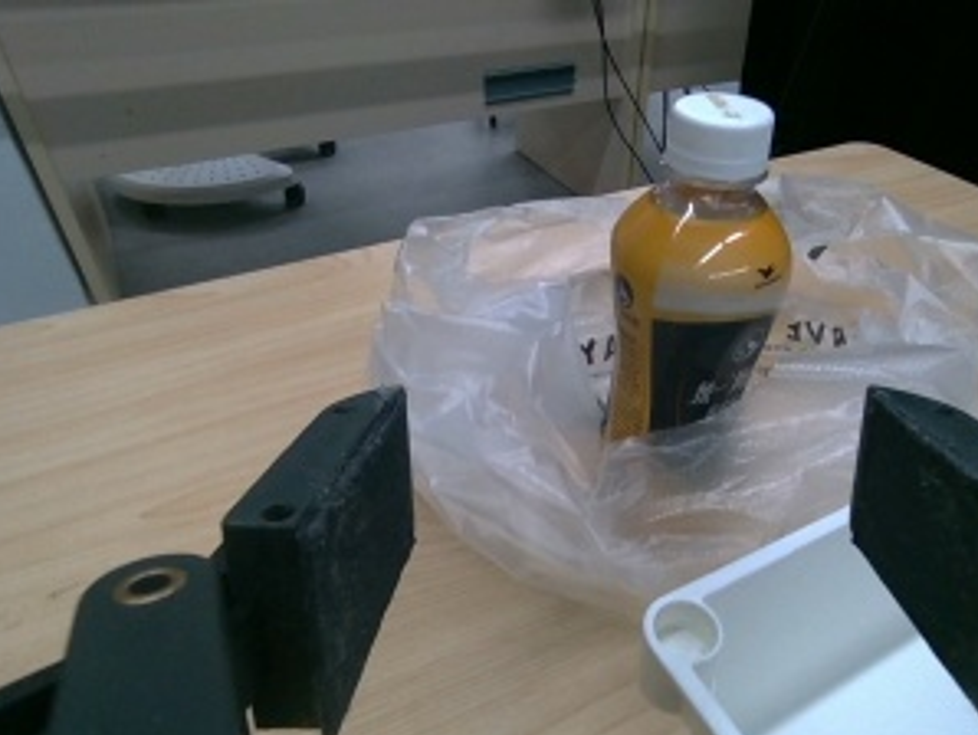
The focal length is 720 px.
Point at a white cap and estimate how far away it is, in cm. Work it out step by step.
Pixel: (720, 123)
Endpoints: (667, 129), (768, 143)
Span in pixels = √((768 - 667)² + (143 - 129)²) = 102 px
Actual span ≈ 2.9 cm
Depth = focal length · actual span / span in pixels = 720 · 2.9 / 102 = 20.5 cm
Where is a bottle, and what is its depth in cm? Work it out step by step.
Pixel: (700, 241)
Endpoints: (611, 263), (788, 269)
Span in pixels = √((788 - 611)² + (269 - 263)²) = 177 px
Actual span ≈ 5.4 cm
Depth = focal length · actual span / span in pixels = 720 · 5.4 / 177 = 22.0 cm
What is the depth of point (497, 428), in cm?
22.2
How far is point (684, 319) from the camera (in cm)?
21.8
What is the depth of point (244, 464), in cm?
31.7
